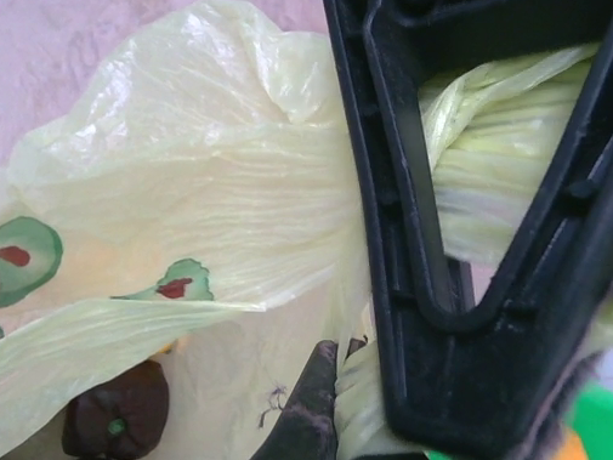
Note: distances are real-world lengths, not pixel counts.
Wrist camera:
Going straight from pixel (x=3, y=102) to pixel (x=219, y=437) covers 26.5 centimeters.
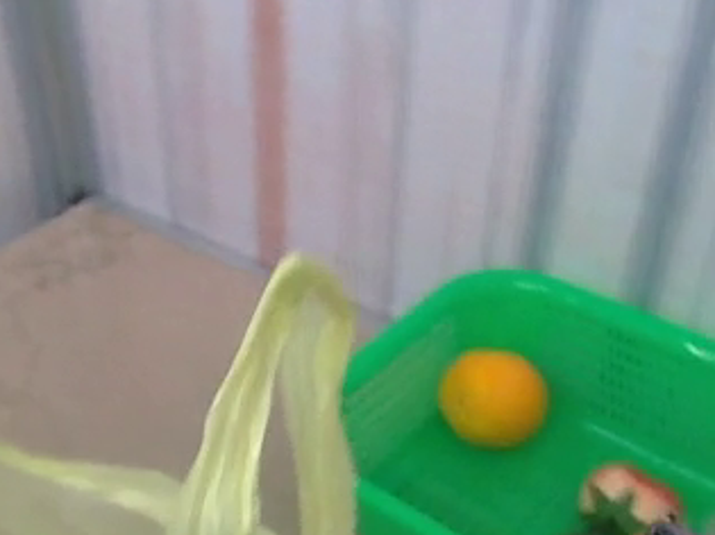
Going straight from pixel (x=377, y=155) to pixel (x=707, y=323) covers 28.4 centimeters.
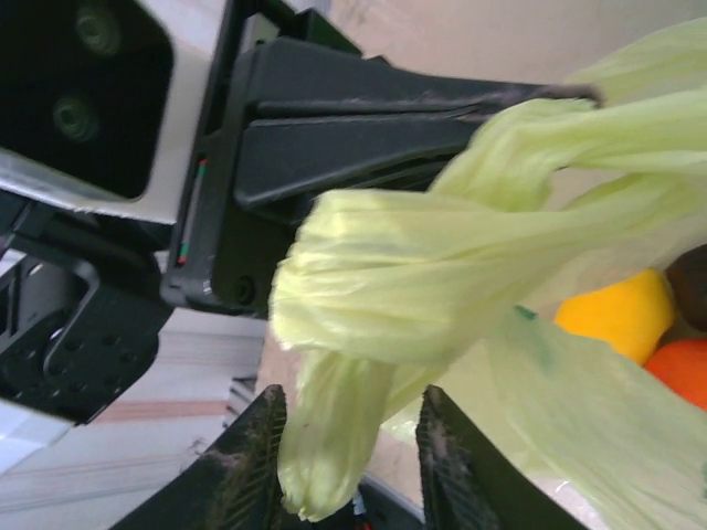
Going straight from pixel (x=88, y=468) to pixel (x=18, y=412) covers 51.7 centimeters.
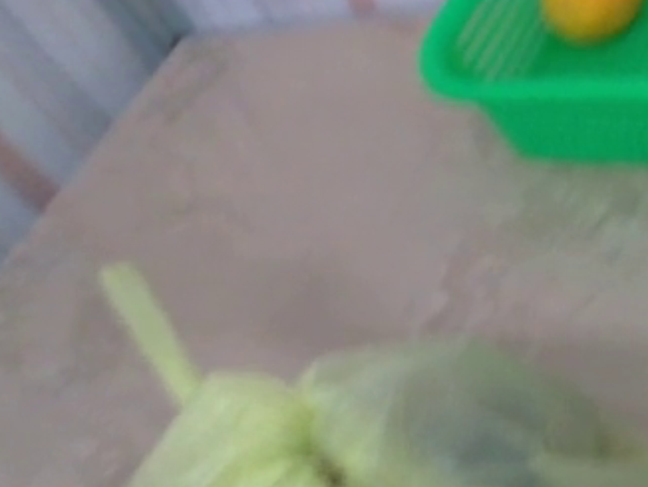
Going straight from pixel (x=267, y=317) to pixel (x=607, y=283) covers 24.3 centimeters.
